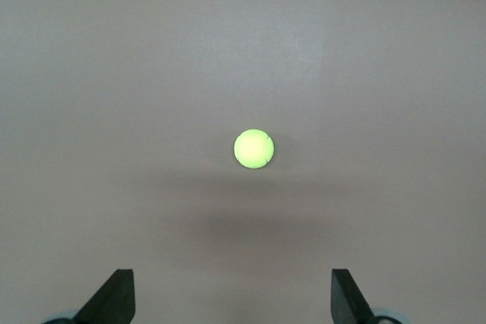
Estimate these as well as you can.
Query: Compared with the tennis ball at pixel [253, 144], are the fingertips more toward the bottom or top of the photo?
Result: The fingertips are closer to the bottom edge than the tennis ball at pixel [253, 144].
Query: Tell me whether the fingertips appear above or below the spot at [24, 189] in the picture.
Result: The fingertips appear below the spot at [24, 189] in the picture.
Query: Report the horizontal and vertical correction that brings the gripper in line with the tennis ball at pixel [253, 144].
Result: Shift it 7 mm to the right and 34 mm up.
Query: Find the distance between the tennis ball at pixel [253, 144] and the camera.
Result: The camera is 543 mm from the tennis ball at pixel [253, 144].
